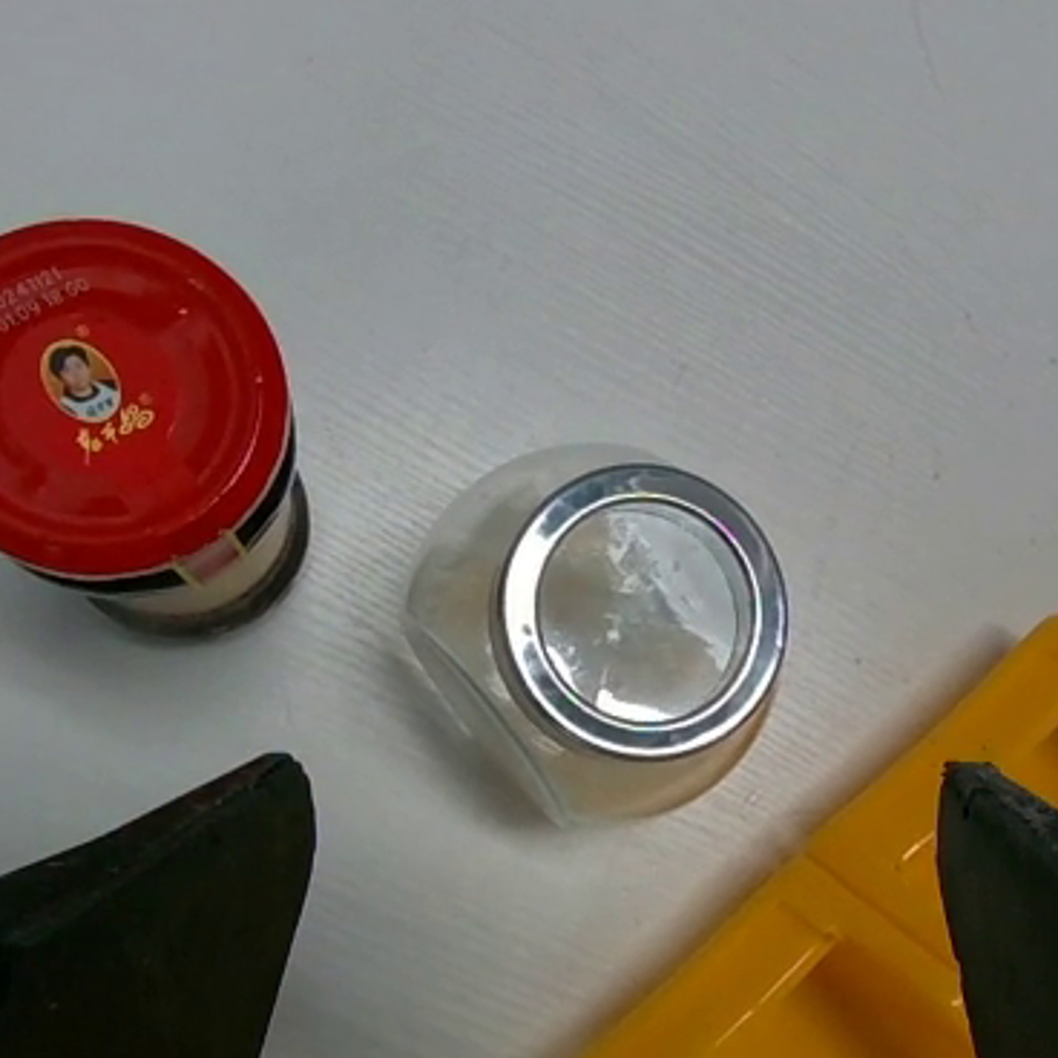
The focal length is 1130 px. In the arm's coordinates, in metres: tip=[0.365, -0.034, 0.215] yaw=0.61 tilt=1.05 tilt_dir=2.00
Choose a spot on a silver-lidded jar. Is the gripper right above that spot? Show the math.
Silver-lidded jar: at (596, 602)
Spot straight below the gripper: (441, 801)
Offset right in the picture ≈ 0.021 m
Offset up in the picture ≈ 0.044 m
Picture right, in the arm's axes = (cos(yaw), sin(yaw)) = (cos(0.61), sin(0.61)) = (0.820, 0.573)
Picture up, in the arm's axes = (-sin(yaw), cos(yaw)) = (-0.573, 0.820)
Move = offset right × picture right + offset up × picture up = 0.021 × (0.820, 0.573) + 0.044 × (-0.573, 0.820) = (-0.008, 0.048) m
Target = tip + move = (0.365, -0.034) + (-0.008, 0.048) = (0.357, 0.014) m
Distance to move = √((-0.008)² + 0.048²) = 0.049 m
Lined up (within 0.02 m)? 0.049 ≥ 0.02, so no
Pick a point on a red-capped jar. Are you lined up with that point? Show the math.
Red-capped jar: at (90, 375)
Spot straight below the gripper: (441, 801)
Offset right in the picture ≈ -0.081 m
Offset up in the picture ≈ 0.073 m
Picture right, in the arm's axes = (cos(yaw), sin(yaw)) = (cos(0.61), sin(0.61)) = (0.820, 0.573)
Picture up, in the arm's axes = (-sin(yaw), cos(yaw)) = (-0.573, 0.820)
Move = offset right × picture right + offset up × picture up = -0.081 × (0.820, 0.573) + 0.073 × (-0.573, 0.820) = (-0.108, 0.013) m
Target = tip + move = (0.365, -0.034) + (-0.108, 0.013) = (0.257, -0.021) m
Distance to move = √((-0.108)² + 0.013²) = 0.109 m
Lined up (within 0.02 m)? 0.109 ≥ 0.02, so no
